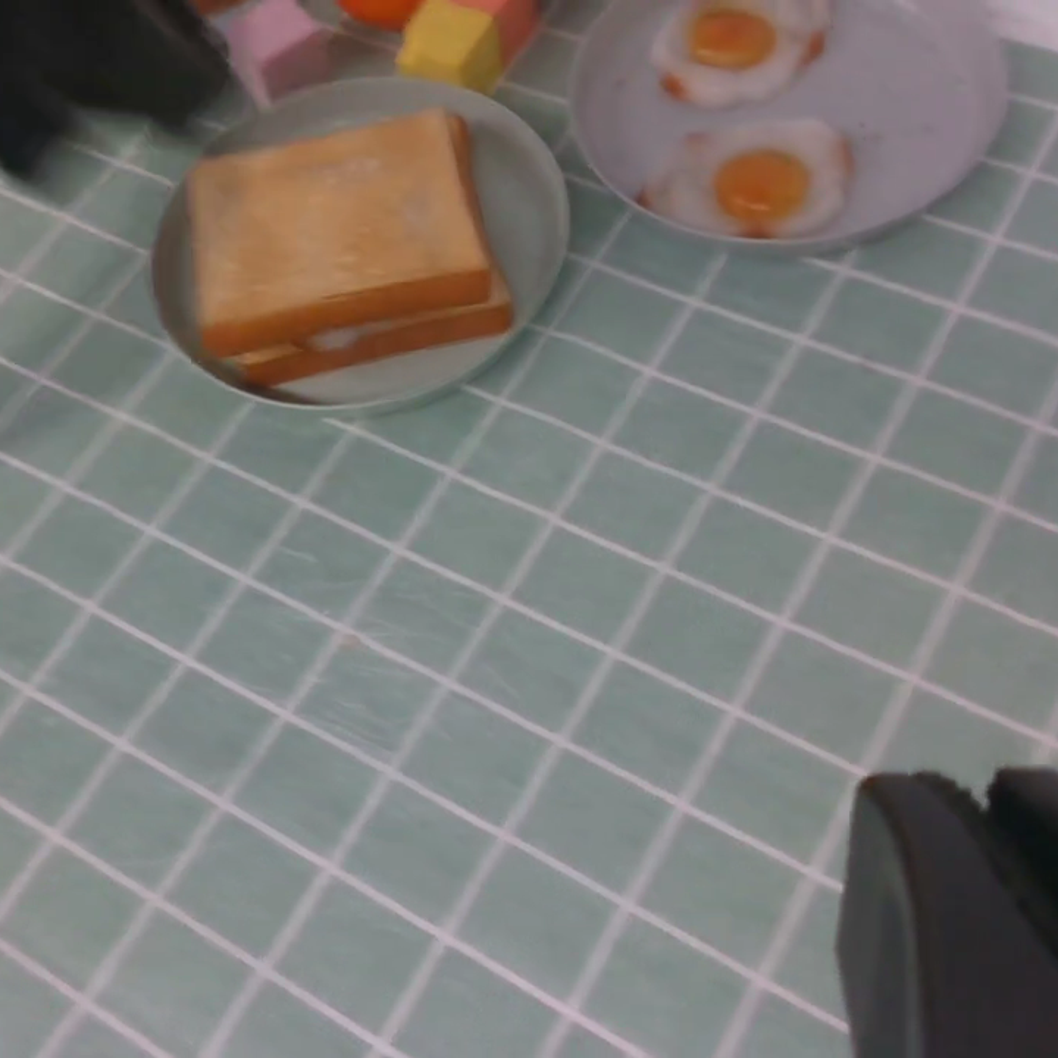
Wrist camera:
<question>Quick one: depth of the toast slice located at (340, 240)?</question>
<answer>It's 21.2 inches away.</answer>
<question>I'm curious how wide the toast slice located at (340, 240) is.</question>
<answer>4.6 inches wide.</answer>
